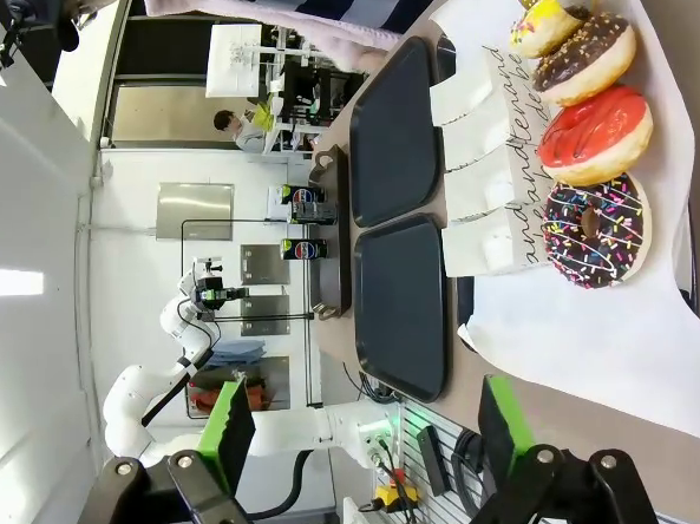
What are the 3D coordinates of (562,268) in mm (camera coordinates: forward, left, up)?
(296, -160, -5)

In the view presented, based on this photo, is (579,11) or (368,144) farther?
(368,144)

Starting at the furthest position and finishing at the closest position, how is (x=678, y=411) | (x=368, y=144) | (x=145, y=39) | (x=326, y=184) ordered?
(x=145, y=39) > (x=326, y=184) > (x=368, y=144) > (x=678, y=411)

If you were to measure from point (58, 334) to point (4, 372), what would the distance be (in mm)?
761

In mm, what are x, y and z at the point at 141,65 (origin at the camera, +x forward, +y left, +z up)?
(3360, 1945, 1832)

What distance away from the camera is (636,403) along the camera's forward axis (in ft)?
0.847

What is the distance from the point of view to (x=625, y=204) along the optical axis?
0.240 metres

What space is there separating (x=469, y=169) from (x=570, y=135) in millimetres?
142

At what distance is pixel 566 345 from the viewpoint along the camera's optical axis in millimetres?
326

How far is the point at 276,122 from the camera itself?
2621 mm

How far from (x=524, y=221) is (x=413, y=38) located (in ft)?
1.271

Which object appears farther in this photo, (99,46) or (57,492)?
(99,46)

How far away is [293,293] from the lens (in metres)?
3.609

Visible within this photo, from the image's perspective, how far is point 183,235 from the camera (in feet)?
11.093

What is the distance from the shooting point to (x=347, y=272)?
89.3 centimetres

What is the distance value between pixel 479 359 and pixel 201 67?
3901 mm

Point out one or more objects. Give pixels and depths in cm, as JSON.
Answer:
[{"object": "donuts", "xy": [595, 230], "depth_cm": 26.3}]

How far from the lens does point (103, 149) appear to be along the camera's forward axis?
3.224 metres
